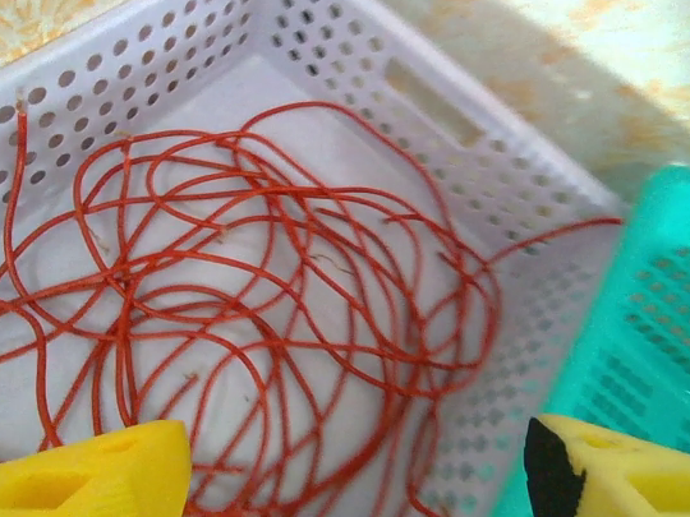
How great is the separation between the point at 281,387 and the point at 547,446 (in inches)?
7.25

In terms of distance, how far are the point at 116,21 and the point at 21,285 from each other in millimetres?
126

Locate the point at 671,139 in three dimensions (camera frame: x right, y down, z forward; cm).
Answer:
(18.9, -6.9, 28.8)

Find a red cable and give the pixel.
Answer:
(265, 321)

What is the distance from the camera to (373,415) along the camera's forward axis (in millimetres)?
263

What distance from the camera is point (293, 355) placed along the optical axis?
26.1cm

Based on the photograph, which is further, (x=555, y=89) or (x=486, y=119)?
(x=555, y=89)

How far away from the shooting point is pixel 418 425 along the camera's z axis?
26.5 centimetres

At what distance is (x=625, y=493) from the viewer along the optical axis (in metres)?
0.06

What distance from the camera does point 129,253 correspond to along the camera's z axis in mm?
257

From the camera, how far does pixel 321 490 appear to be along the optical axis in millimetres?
238

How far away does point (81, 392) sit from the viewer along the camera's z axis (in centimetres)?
22.6

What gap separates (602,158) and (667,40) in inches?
3.14

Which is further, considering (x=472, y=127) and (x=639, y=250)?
(x=472, y=127)

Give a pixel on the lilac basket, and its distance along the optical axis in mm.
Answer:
(482, 142), 282 mm

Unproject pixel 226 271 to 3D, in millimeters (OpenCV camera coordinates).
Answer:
(-63, 7, 267)

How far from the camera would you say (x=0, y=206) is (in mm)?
228

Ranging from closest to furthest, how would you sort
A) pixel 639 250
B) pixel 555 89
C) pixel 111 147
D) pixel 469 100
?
pixel 639 250
pixel 111 147
pixel 469 100
pixel 555 89

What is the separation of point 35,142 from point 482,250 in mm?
254
